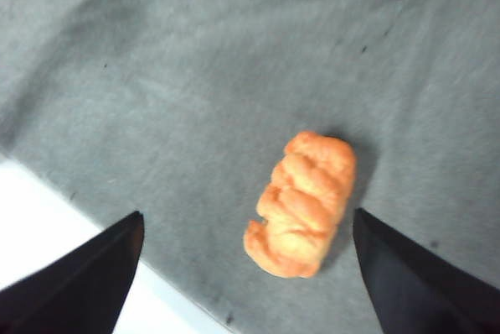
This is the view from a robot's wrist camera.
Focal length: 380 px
Prompt: Quick one: is the golden-orange bread at 303,201 leftward of the tool tip?
Response: No

Prompt: With 26 cm more along my pointing direction, would I still be short of the golden-orange bread at 303,201?
Response: No

